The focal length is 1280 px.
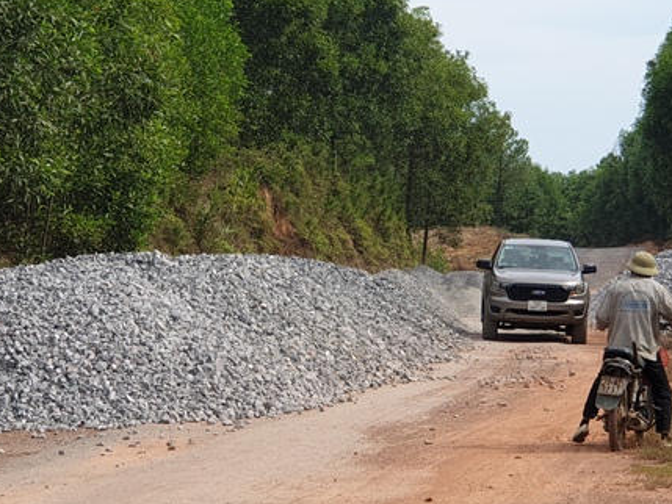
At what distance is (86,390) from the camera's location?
51.5 feet

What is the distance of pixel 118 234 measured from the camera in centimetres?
3075

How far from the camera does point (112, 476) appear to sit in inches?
468

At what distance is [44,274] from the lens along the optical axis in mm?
19568

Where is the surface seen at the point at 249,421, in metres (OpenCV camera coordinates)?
(-1.05, 2.07, 15.67)

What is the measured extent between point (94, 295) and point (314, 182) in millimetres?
36829

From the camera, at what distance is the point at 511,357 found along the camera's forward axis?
24.0 m

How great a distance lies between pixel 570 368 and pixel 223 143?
80.0ft

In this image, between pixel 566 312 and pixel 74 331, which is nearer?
pixel 74 331

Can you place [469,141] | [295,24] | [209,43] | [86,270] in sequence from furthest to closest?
[469,141] → [295,24] → [209,43] → [86,270]

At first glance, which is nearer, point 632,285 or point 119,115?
point 632,285

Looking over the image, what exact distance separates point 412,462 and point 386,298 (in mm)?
14873

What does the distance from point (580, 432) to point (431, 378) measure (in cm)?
721

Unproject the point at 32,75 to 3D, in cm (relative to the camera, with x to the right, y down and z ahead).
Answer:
(-473, -274, 1987)

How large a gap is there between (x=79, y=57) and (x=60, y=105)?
1.93m

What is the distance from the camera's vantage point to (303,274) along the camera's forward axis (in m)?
25.4

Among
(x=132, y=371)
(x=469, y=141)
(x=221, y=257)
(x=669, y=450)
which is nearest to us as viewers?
(x=669, y=450)

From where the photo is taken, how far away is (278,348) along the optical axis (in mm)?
19412

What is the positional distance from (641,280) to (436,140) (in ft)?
182

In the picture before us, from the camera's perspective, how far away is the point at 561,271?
27.7 metres

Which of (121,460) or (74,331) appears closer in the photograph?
(121,460)

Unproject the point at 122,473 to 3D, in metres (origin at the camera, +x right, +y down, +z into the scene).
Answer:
(-2.00, 2.08, 12.06)

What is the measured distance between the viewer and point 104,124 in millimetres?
26994
